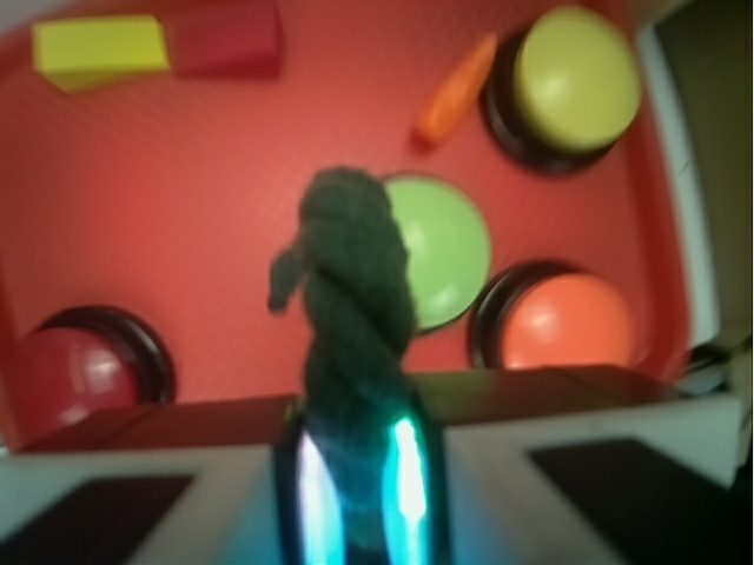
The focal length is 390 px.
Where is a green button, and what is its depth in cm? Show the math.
Position in the image: (444, 248)
Opposite edges: (430, 177), (460, 317)
Apparent size = sqrt((460 - 430)^2 + (317 - 177)^2) = 143 px
Physical size ≈ 6.9 cm
Distance from the camera = focal length * physical size / apparent size = 390 * 6.9 / 143 = 18.8 cm
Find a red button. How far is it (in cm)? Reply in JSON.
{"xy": [72, 374], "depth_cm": 17.9}
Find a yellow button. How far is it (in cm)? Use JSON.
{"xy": [576, 77], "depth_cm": 18.8}
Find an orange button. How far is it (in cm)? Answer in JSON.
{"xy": [569, 320], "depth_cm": 19.1}
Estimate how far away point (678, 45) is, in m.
0.221
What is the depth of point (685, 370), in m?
0.229
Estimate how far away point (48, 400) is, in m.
0.179
